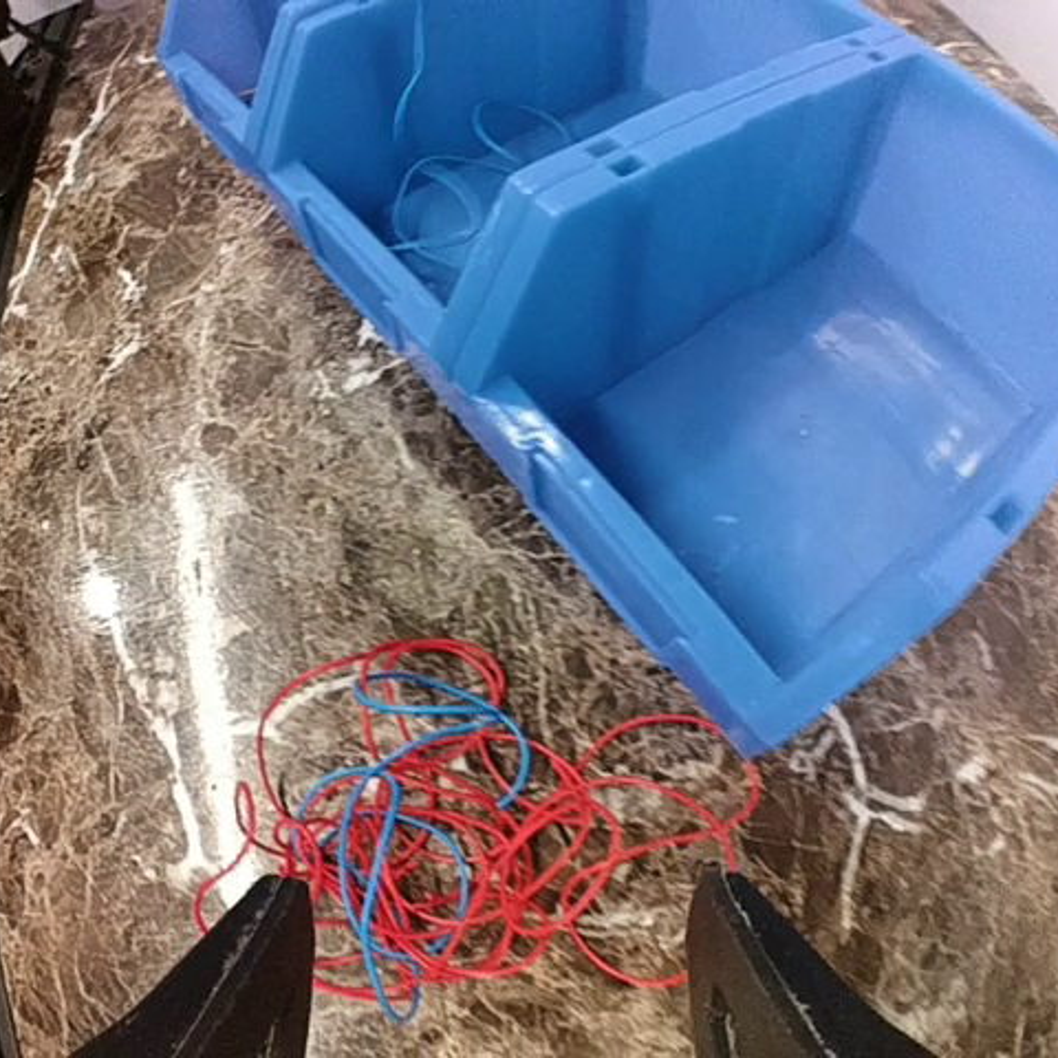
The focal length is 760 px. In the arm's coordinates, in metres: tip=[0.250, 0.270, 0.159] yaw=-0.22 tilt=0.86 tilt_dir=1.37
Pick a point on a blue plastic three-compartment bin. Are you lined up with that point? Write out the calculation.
Blue plastic three-compartment bin: pixel (785, 314)
Spot straight below the gripper: (513, 874)
Gap right in the image ~ 0.122 m
Gap up in the image ~ 0.220 m
Image right, in the arm's axes = (cos(yaw), sin(yaw)) = (cos(-0.22), sin(-0.22)) = (0.976, -0.218)
Image up, in the arm's axes = (-sin(yaw), cos(yaw)) = (0.218, 0.976)
Move = gap right * image right + gap up * image up = 0.122 * (0.976, -0.218) + 0.220 * (0.218, 0.976) = (0.167, 0.188) m
Target = tip + move = (0.250, 0.270) + (0.167, 0.188) = (0.417, 0.458) m
Distance to move = sqrt(0.167**2 + 0.188**2) = 0.251 m
Lined up (within 0.02 m)? 0.251 >= 0.02, so no
